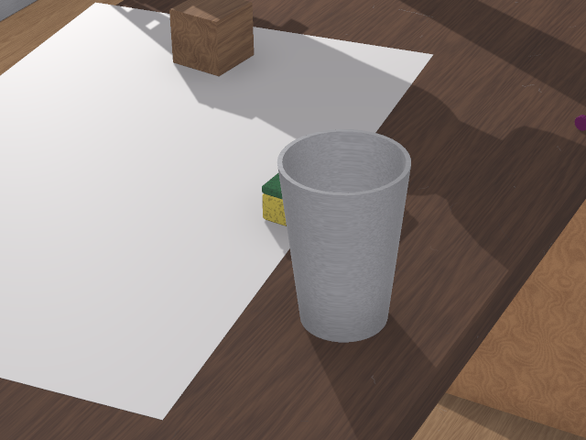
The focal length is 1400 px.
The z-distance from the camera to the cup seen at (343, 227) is 0.82 m.
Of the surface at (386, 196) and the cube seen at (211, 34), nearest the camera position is the surface at (386, 196).
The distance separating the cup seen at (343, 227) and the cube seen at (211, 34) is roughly 0.41 m.
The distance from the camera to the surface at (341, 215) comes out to 0.82 m.
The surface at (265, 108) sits 1.15 m from the camera.
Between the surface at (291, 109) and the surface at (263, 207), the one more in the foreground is the surface at (263, 207).
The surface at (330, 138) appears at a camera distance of 0.88 m.
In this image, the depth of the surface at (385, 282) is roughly 0.87 m.
